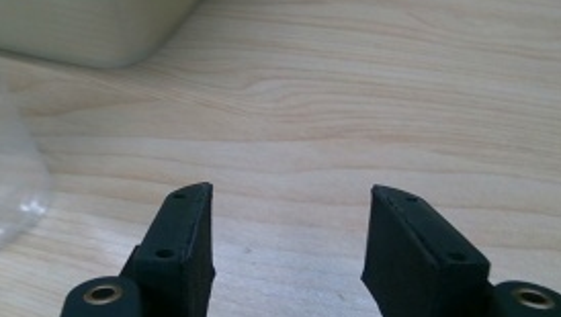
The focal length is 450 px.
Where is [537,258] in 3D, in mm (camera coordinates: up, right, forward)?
(-33, 83, 147)

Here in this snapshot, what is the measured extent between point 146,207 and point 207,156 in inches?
1.25

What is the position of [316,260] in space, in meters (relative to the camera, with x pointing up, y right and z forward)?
(-0.034, 0.012, 0.145)

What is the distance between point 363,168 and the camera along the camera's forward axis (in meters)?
0.171

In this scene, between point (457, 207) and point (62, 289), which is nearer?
point (62, 289)

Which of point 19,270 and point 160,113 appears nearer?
point 19,270

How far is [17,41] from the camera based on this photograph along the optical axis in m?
0.209

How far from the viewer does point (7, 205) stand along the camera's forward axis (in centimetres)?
15.4

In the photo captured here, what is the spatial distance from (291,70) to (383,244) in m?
0.133

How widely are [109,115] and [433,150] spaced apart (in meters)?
0.134

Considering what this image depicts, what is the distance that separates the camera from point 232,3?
0.808 feet

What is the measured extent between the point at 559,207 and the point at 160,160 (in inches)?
5.75

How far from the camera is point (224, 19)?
9.27 inches

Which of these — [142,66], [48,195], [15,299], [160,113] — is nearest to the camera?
[15,299]

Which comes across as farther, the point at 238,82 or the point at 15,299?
the point at 238,82

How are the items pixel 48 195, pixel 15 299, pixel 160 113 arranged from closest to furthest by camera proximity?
1. pixel 15 299
2. pixel 48 195
3. pixel 160 113

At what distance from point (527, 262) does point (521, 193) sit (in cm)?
2.9

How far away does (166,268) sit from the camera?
0.069 metres

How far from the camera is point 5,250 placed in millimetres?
144

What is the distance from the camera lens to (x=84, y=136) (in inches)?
7.08

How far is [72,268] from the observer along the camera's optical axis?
0.460 feet

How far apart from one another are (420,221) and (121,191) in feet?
0.382

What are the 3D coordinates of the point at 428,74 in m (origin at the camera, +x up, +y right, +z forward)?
(0.037, 0.066, 0.208)
